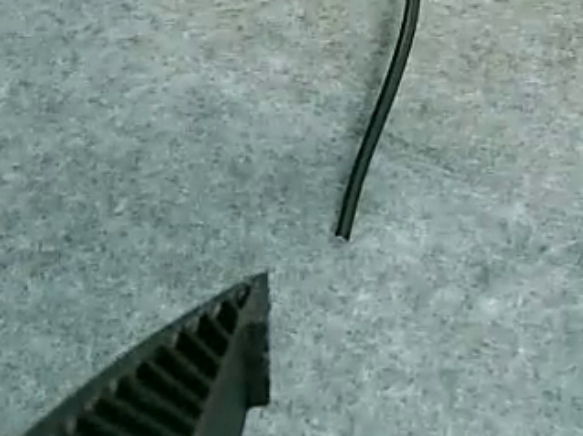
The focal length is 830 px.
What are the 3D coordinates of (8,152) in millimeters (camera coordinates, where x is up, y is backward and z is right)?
(21, -268, -91)

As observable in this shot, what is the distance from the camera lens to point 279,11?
0.288 meters

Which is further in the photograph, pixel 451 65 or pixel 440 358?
pixel 451 65

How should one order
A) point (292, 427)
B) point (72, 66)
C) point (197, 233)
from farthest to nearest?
point (72, 66)
point (197, 233)
point (292, 427)

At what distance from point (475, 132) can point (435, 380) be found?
8.2 centimetres

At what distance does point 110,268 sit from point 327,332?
68 millimetres

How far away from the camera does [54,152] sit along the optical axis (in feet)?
0.877

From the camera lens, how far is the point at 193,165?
0.864 feet

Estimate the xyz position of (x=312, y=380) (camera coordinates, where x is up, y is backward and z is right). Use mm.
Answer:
(-45, -233, 6)

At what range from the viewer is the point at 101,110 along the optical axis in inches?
10.75

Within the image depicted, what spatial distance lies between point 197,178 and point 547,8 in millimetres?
135

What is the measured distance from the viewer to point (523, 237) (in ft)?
0.813

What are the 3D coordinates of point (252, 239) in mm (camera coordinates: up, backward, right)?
(-6, -252, -12)

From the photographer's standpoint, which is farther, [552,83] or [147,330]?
[552,83]

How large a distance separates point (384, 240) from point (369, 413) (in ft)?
0.169

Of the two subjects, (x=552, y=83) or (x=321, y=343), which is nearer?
(x=321, y=343)

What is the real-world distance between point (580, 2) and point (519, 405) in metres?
0.144

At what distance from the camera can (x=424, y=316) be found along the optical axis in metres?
0.239

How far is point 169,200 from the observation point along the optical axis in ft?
0.847

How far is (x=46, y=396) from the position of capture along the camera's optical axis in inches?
9.22

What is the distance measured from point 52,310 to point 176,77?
87mm

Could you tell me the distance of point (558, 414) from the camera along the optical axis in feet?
0.739

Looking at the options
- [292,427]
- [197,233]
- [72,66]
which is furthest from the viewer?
[72,66]
